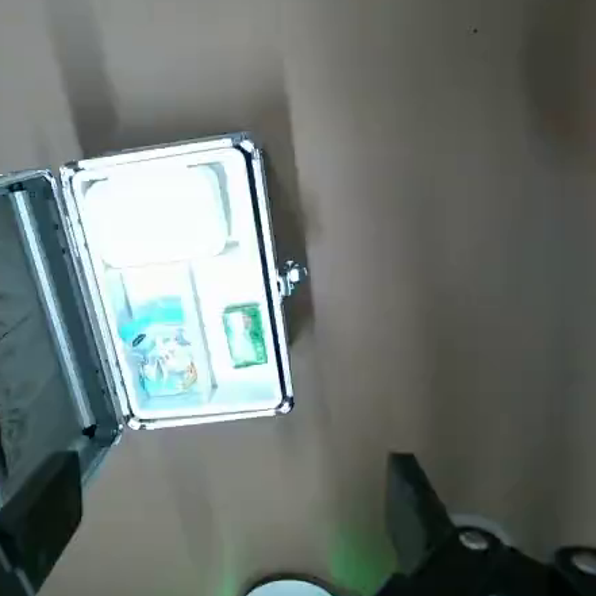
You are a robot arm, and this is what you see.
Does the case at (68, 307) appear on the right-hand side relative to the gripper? No.
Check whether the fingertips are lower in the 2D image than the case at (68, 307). Yes.
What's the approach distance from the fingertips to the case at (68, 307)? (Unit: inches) 11.9 inches.
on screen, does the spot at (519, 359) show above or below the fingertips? Above.
